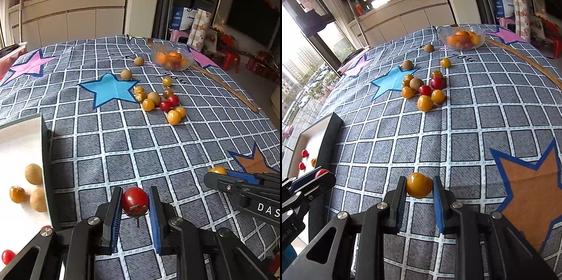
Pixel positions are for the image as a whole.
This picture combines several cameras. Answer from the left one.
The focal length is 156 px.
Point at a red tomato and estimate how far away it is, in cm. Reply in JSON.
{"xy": [135, 200], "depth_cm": 10.3}
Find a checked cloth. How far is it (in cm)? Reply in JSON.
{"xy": [124, 140], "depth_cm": 22.7}
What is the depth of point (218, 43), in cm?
165.4
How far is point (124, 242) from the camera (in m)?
0.150
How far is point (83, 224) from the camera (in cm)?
7.2
